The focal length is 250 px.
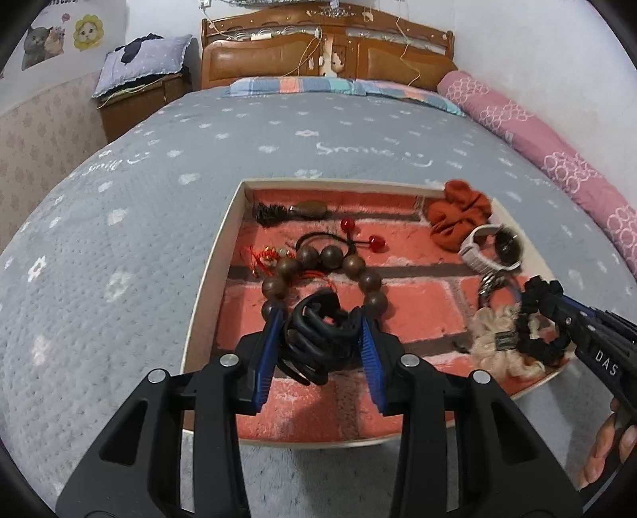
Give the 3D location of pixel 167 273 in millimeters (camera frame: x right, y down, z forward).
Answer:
(-137, 17, 193)

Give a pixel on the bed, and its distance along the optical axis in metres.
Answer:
(120,207), 0.265 metres

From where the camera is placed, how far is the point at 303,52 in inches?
44.15

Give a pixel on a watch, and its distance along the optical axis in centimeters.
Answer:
[494,251], 23.5 centimeters

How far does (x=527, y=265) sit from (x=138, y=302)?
1.305 feet

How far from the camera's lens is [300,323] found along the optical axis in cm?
9.8

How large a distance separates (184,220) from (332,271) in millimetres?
178

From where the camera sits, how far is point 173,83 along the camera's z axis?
3.377ft

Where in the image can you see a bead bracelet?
(319,267)

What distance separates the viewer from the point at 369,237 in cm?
22.5

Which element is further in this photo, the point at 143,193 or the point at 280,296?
the point at 143,193

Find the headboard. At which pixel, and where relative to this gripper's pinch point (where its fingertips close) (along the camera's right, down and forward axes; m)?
(327, 52), offset (0.055, -1.278, 1.009)

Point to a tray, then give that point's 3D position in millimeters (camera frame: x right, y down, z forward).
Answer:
(207, 279), at (-75, 17, 155)

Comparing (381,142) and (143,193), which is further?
(381,142)

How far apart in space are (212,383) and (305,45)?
1.679 m

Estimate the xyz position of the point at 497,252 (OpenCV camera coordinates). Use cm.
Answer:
(20.2, -0.2, 22.4)

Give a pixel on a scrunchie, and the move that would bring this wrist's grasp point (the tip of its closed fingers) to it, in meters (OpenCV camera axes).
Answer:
[458,211], offset (0.148, -0.080, 0.097)

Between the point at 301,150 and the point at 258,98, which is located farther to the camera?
the point at 258,98

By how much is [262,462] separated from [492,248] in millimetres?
303

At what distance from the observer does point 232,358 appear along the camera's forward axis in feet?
0.244

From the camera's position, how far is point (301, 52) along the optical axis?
1.120m

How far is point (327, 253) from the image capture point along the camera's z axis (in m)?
0.192

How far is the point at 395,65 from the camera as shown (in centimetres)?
116.8
